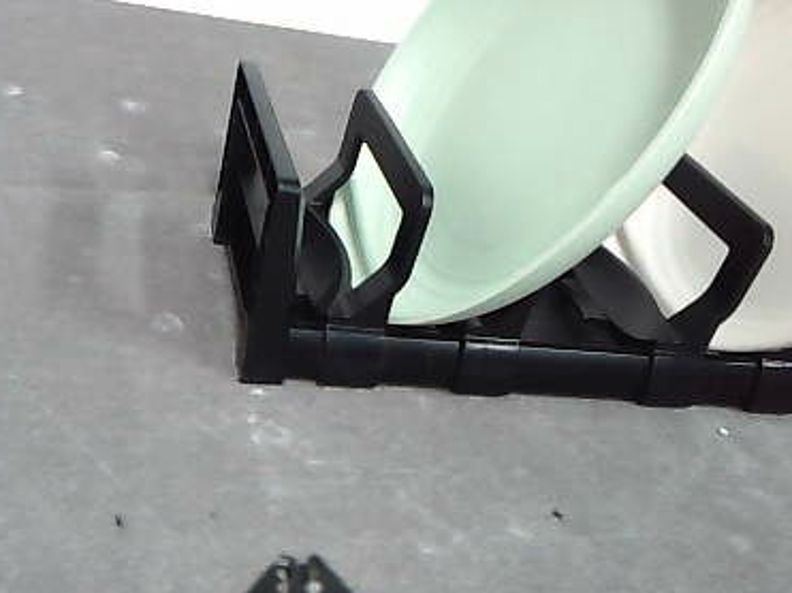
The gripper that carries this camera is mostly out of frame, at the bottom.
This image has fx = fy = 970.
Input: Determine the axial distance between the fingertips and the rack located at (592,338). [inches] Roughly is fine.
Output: about 11 in
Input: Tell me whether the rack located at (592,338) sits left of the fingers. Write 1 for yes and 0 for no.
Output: 0
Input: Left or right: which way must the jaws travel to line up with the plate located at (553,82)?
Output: right
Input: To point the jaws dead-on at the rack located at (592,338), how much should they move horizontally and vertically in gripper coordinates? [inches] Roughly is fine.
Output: 5 in right, then 2 in down
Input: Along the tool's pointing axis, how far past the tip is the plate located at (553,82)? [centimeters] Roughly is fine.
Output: about 28 cm
